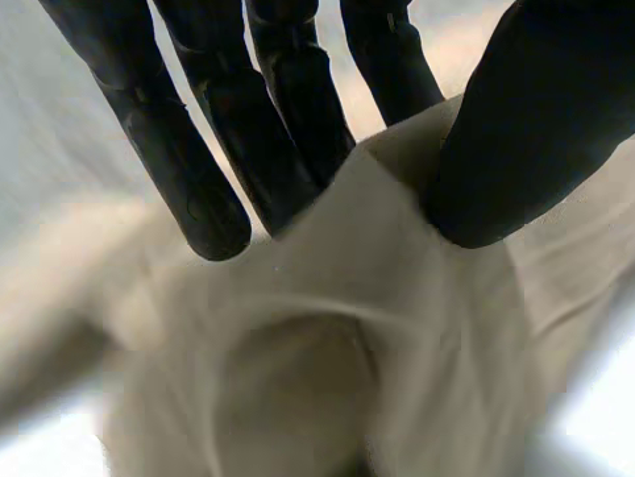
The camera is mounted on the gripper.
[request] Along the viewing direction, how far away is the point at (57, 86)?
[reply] Around 0.602 meters.
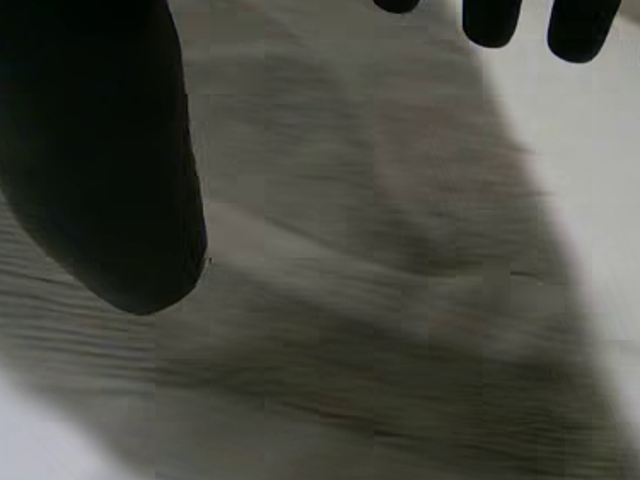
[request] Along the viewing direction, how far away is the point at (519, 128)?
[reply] Around 0.360 meters.
